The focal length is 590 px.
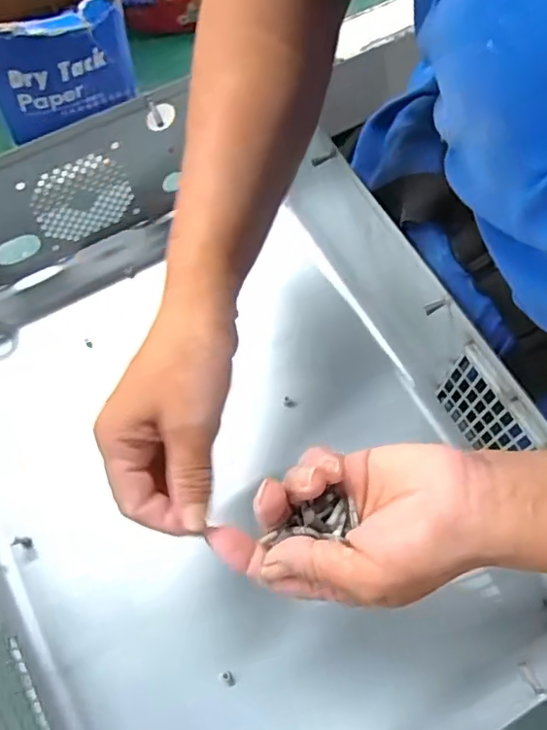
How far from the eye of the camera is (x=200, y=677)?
0.365 meters

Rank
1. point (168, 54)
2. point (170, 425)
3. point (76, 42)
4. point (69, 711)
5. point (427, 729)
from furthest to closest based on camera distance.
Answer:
point (168, 54), point (76, 42), point (69, 711), point (427, 729), point (170, 425)

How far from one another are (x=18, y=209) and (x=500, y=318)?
0.335 meters

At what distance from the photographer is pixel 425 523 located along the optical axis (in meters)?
0.249

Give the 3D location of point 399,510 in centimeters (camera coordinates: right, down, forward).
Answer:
(5.5, 6.5, 25.7)

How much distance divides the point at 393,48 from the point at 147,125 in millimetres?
314

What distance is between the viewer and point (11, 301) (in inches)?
18.51

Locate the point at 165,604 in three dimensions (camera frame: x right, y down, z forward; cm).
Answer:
(-7.4, 16.4, 39.4)

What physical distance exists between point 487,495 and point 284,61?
0.732ft

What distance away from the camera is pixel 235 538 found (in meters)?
0.280

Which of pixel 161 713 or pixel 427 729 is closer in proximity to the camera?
pixel 427 729

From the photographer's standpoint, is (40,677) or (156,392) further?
(40,677)

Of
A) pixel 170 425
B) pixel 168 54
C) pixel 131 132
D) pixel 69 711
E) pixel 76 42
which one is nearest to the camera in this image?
pixel 170 425

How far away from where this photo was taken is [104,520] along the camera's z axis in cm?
41.7

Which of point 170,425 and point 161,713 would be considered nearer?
point 170,425

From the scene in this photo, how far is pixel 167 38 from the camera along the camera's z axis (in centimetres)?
60.8

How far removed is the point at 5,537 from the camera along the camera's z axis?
1.303ft

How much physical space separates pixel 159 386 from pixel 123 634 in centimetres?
21.0

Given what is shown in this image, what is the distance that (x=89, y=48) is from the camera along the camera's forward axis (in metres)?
0.485

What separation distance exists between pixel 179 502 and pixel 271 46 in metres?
0.219

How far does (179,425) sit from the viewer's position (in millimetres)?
260

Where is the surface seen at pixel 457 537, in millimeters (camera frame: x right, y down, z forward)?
(76, 72, 244)

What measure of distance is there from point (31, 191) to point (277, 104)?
211mm
